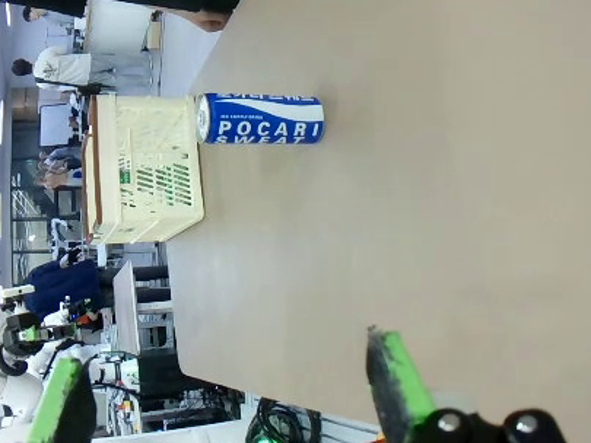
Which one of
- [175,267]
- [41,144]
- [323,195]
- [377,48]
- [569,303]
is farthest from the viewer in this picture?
[41,144]

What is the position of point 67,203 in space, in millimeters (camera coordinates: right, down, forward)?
(-2452, -193, 5359)

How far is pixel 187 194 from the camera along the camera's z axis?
0.96 meters

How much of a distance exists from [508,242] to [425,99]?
0.467 ft

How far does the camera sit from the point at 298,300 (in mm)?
642

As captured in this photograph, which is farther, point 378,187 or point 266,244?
point 266,244

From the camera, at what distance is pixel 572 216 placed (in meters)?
0.30

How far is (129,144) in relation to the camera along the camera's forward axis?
3.005ft

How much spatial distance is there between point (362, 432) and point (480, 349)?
468 millimetres

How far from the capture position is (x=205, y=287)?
1004 millimetres

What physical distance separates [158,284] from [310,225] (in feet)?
10.68

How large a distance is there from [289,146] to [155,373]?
2728mm

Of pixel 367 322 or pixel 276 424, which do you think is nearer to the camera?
pixel 367 322

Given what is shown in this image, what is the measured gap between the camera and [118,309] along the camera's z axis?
3.66 m

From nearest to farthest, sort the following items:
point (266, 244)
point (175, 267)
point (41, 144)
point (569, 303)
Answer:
point (569, 303) < point (266, 244) < point (175, 267) < point (41, 144)

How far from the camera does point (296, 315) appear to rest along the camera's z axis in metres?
0.64

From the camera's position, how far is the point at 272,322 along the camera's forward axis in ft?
2.33

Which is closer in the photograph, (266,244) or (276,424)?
(266,244)

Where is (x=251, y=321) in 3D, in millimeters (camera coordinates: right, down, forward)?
(-64, 150, 782)

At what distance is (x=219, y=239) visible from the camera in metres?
0.91

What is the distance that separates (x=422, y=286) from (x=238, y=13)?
1.923ft

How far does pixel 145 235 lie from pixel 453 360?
75.9 cm

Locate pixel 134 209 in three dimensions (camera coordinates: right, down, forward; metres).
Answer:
(-0.283, -0.022, 0.906)
